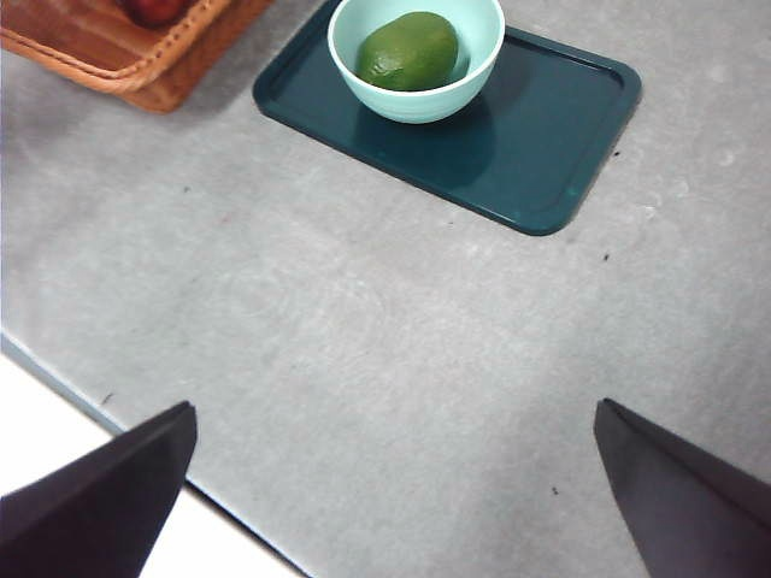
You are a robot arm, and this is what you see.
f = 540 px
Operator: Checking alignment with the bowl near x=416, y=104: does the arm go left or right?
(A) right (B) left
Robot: A
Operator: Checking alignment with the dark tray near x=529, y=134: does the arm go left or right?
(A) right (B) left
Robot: A
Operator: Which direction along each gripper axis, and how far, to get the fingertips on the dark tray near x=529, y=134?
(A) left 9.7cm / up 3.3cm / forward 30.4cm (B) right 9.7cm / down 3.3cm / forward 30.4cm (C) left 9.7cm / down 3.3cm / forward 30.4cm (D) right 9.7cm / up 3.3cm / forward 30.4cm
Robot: D
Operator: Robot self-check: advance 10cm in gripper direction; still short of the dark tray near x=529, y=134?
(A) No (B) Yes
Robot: B
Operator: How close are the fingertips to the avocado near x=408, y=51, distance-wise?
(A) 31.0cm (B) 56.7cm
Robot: A
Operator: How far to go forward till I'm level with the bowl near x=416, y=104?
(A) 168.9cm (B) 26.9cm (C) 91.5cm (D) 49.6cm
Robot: B
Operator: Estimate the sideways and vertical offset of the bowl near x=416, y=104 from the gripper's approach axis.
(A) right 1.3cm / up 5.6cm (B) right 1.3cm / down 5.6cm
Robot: A
